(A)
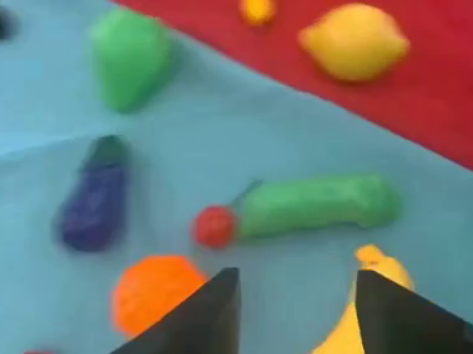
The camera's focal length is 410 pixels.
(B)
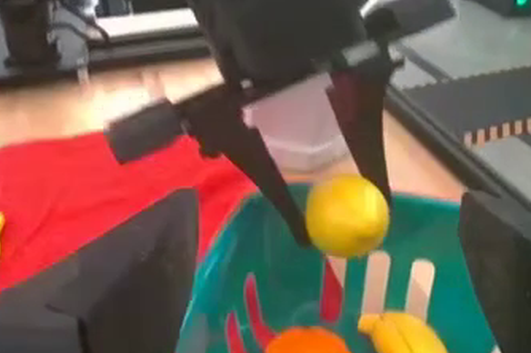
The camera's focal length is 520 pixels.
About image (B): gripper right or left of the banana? left
